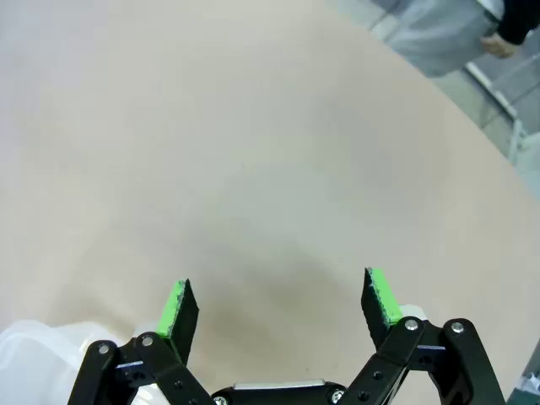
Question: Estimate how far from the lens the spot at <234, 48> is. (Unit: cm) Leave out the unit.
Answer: 26.1

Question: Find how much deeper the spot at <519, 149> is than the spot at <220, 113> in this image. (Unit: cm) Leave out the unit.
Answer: 110.0

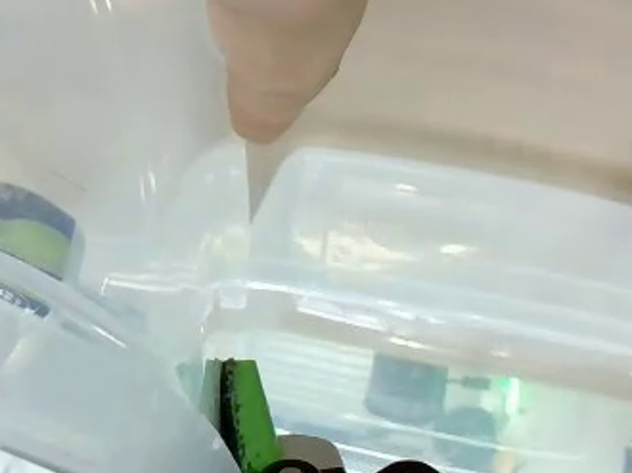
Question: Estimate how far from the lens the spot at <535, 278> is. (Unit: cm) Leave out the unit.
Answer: 39.8

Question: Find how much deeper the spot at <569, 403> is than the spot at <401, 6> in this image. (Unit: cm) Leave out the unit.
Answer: 22.3

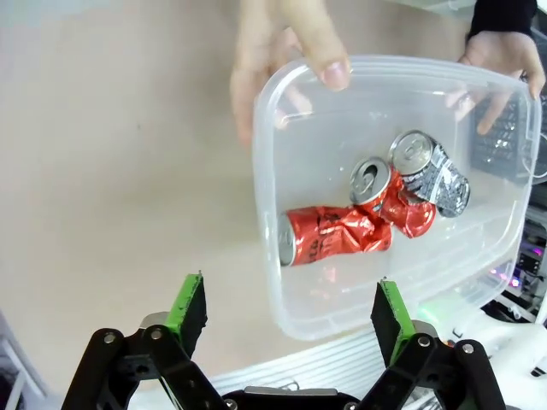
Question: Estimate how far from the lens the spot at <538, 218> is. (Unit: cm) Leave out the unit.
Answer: 121.1

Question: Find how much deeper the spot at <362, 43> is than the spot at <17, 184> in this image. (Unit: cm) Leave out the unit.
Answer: 8.7

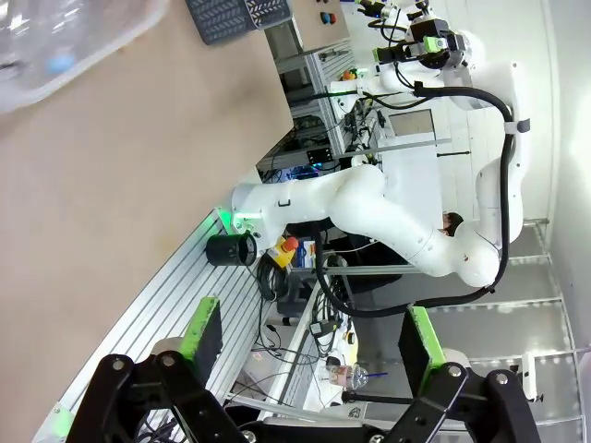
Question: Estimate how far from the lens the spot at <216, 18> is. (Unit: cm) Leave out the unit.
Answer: 55.2

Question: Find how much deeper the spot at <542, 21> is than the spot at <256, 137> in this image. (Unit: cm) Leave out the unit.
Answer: 124.3

